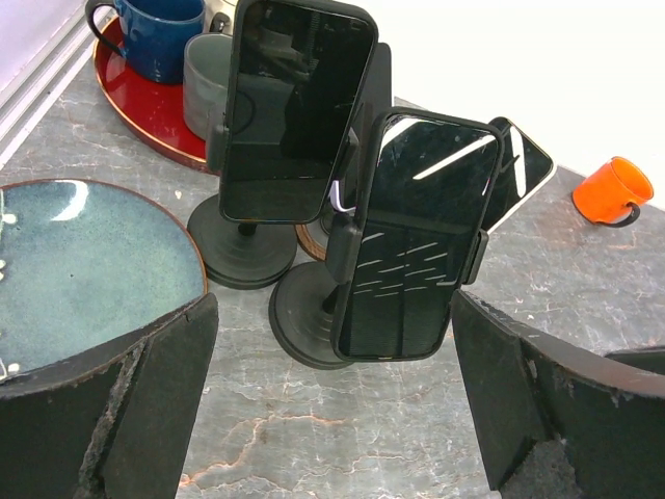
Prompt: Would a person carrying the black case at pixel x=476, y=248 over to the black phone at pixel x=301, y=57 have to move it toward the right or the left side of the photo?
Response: Left

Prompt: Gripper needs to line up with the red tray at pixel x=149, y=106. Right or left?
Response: Left

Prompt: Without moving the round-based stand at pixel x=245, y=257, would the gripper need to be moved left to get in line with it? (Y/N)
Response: Y

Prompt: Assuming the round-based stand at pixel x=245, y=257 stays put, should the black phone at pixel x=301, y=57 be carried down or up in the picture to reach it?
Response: Down

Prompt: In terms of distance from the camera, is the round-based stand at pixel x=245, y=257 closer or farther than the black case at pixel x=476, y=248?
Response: Farther

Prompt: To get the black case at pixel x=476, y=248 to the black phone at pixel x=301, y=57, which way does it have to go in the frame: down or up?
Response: Up

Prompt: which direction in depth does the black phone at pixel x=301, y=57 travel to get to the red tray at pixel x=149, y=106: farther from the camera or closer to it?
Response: Farther

